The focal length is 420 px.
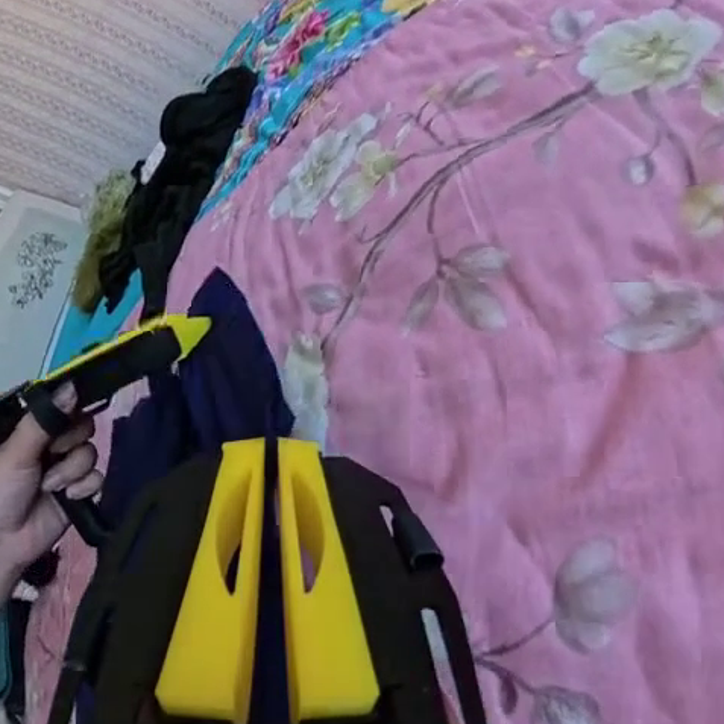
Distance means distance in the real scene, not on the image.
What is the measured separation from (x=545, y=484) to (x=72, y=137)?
206.2 centimetres

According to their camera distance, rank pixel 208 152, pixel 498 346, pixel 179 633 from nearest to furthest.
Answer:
pixel 179 633 < pixel 498 346 < pixel 208 152

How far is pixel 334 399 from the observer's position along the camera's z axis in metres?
0.26

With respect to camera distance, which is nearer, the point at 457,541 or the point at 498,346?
the point at 457,541

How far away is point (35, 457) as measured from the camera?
19.4 centimetres

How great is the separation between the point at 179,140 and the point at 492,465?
763mm

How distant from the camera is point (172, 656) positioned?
0.05 m

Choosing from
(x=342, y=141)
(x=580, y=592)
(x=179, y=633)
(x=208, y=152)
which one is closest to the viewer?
(x=179, y=633)

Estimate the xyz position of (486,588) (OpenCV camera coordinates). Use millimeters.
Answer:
(53, 86, 151)

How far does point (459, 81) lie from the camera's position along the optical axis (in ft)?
0.94

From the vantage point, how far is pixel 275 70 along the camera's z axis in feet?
2.29

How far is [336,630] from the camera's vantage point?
0.205 ft

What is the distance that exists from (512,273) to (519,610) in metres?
0.15

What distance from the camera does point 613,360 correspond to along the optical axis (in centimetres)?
16.1

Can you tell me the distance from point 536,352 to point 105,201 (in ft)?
4.35

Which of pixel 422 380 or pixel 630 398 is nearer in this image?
pixel 630 398

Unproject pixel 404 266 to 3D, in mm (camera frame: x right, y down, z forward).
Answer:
(26, -57, 258)

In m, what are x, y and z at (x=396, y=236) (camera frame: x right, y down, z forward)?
(0.024, -0.080, 0.271)

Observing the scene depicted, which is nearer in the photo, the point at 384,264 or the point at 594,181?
the point at 594,181

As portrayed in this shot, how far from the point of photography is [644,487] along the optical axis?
0.435 ft

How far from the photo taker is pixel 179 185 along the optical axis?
0.70m

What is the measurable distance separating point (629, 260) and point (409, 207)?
0.14 m

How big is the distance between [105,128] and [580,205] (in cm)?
191.7
